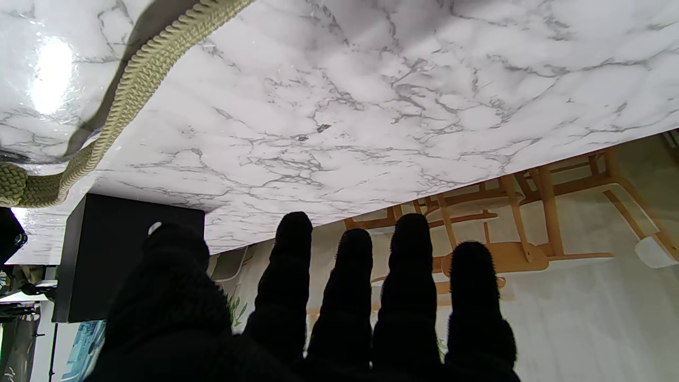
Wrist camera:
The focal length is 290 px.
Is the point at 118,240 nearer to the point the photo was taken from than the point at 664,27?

No

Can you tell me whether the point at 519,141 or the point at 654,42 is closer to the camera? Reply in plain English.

Between the point at 519,141 and the point at 654,42, the one that comes first in depth is the point at 654,42.

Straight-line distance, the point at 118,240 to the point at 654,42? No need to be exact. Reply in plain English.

The segment joining the point at 118,240 and the point at 654,42 has a length of 525 millimeters.

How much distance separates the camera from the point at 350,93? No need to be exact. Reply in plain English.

From the viewpoint of this photo, the point at 350,93 is 210 millimeters away.

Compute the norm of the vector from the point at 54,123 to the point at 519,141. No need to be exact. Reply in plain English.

The distance separating the point at 54,123 and the point at 519,141 is roughly 419 millimeters.

